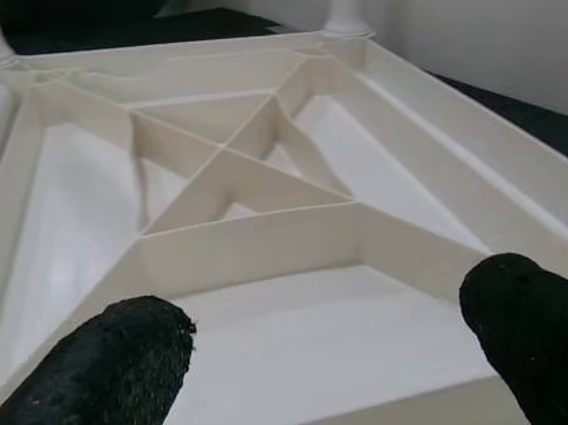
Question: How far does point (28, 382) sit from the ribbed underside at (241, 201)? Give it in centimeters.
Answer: Roughly 23.0 cm in a straight line.

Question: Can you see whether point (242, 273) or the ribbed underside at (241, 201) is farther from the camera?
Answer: The ribbed underside at (241, 201).

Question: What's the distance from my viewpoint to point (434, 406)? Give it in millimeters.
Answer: Approximately 147 mm.

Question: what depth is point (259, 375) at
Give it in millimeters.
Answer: Roughly 200 mm from the viewpoint.

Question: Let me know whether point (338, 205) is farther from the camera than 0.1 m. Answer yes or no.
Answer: Yes.

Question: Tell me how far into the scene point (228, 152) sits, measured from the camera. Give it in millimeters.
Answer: 305 mm.

